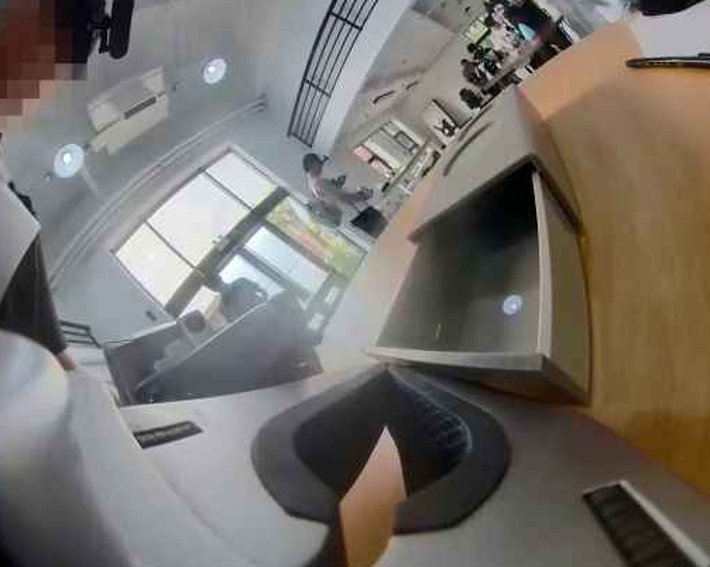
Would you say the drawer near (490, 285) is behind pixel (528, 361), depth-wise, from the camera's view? yes
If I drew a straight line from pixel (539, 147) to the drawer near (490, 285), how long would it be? 11.0 centimeters
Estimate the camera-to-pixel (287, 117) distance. 463.7 centimeters
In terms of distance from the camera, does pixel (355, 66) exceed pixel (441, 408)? yes
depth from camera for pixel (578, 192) 10.7 centimeters
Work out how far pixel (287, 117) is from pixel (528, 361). 662.8 centimeters
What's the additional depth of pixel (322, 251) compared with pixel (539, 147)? 500.7 centimeters
